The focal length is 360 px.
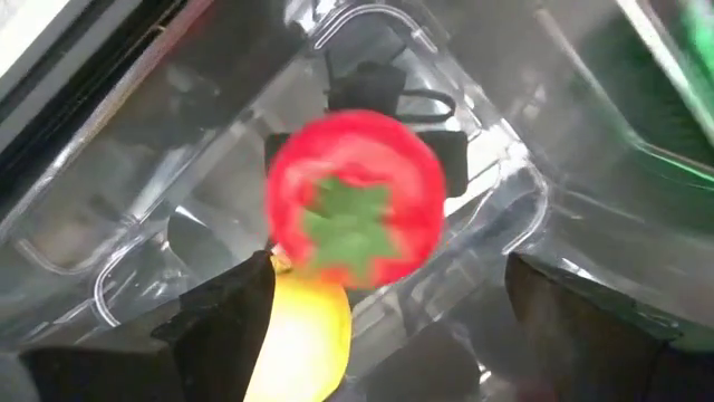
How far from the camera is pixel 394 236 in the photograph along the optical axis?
0.12 meters

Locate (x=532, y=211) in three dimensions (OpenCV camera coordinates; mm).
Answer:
(90, 4, 188)

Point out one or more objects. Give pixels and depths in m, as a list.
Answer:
- small red tomato (356, 210): 0.118 m
- yellow lemon (304, 342): 0.145 m

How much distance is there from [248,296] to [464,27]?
15.2cm

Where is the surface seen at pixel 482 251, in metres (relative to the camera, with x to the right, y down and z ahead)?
(0.066, 0.025, 0.194)

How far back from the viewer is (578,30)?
0.17 m

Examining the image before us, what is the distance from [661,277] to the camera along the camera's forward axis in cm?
20.1

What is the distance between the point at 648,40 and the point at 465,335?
17.5 centimetres

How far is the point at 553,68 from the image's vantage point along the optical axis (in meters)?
0.17

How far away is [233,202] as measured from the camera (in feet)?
0.61

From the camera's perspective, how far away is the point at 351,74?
169mm

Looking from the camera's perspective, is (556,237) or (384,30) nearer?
(384,30)

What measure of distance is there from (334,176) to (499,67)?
0.11 meters

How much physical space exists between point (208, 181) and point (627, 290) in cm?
23.8

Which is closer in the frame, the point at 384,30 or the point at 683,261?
the point at 384,30

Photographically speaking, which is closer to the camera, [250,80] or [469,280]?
[250,80]

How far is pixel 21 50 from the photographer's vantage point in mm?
151

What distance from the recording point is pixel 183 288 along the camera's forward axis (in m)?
0.20
